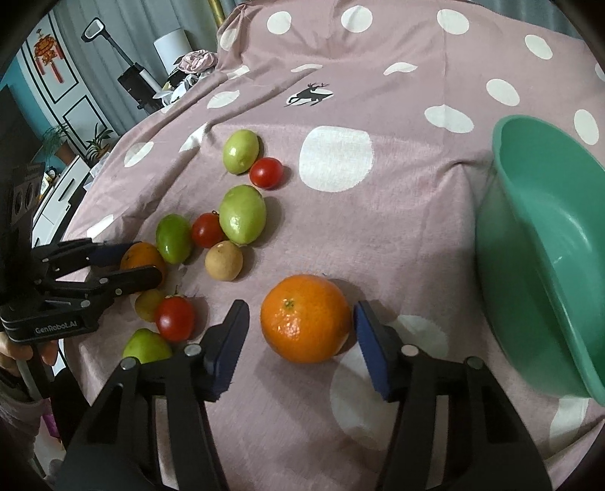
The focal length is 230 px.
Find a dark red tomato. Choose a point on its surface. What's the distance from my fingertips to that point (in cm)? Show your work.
Where the fingertips would meet: at (306, 310), depth: about 12.9 cm
Dark red tomato: at (267, 169), depth: about 18.9 cm
Ahead = object depth - fingertip depth = 18.9 - 12.9 = 6.0 cm
Right of the fingertips: about -3.2 cm
Down from the fingertips: about -10.3 cm
Total distance = sqrt(ahead^2 + right^2 + down^2) = sqrt(6.0^2 + (-3.2)^2 + (-10.3)^2) = 12.3 cm
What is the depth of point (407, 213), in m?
0.150
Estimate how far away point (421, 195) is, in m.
0.149
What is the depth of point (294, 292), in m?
0.103
